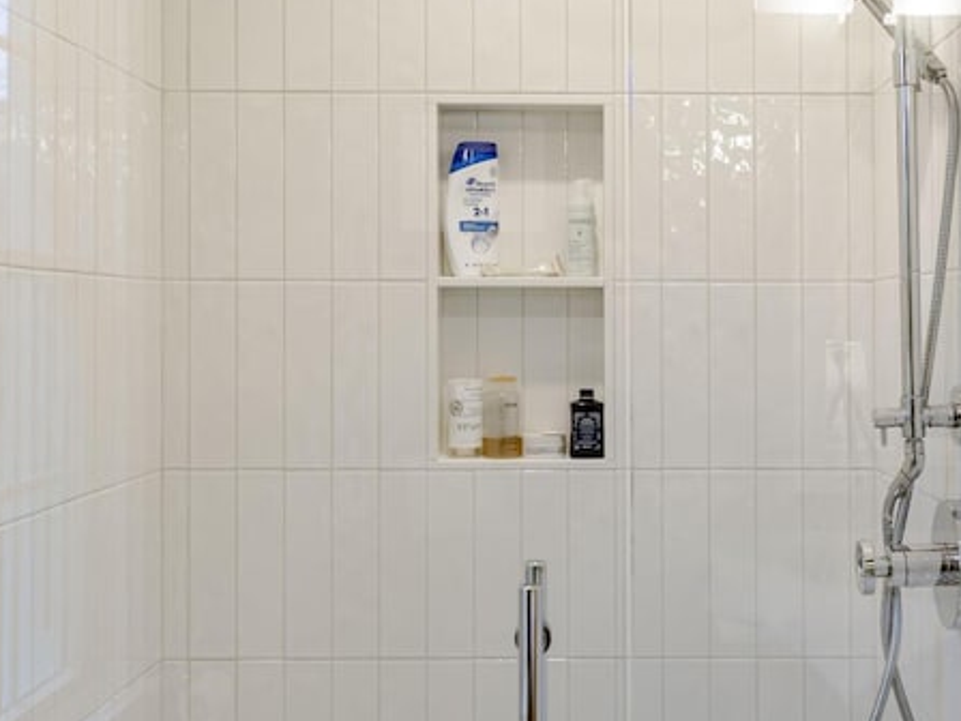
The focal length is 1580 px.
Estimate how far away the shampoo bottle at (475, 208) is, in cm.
239.6
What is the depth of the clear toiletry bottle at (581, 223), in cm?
237.9
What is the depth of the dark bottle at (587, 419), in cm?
238.5
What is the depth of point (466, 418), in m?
2.422
